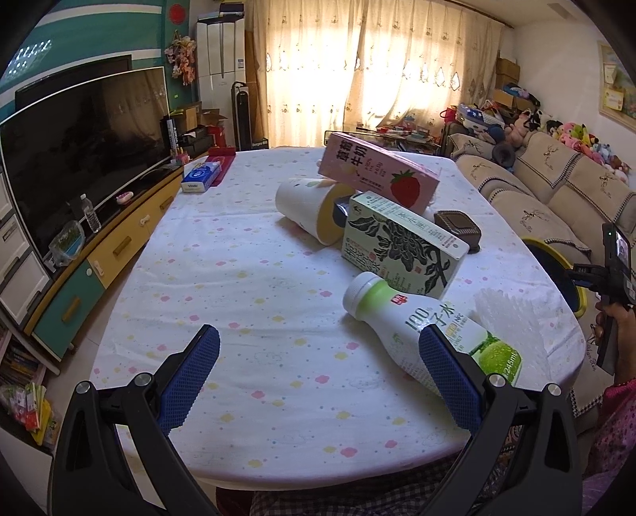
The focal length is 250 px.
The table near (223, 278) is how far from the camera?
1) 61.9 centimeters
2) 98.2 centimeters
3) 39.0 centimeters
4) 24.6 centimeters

4) 24.6 centimeters

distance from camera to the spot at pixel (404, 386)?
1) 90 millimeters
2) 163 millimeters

2) 163 millimeters

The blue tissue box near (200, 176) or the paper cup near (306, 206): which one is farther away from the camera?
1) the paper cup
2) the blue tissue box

2) the blue tissue box

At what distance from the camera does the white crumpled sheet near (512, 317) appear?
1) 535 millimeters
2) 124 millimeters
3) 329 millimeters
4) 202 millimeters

4) 202 millimeters

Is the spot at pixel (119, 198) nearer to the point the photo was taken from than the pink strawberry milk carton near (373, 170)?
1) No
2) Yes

1) No

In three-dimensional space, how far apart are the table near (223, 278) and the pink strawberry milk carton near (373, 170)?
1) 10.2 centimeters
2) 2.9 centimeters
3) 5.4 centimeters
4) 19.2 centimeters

4) 19.2 centimeters

